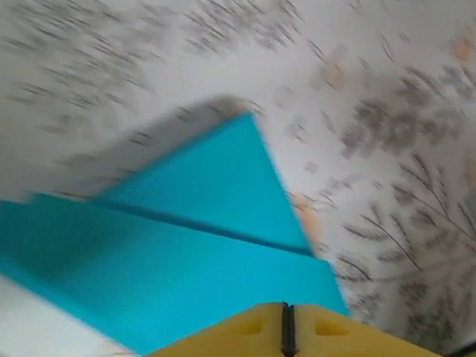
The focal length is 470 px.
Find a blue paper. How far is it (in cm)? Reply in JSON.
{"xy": [217, 184], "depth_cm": 14.6}
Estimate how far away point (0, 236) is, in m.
0.12
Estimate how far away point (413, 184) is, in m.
0.21
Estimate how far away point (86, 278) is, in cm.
12.3
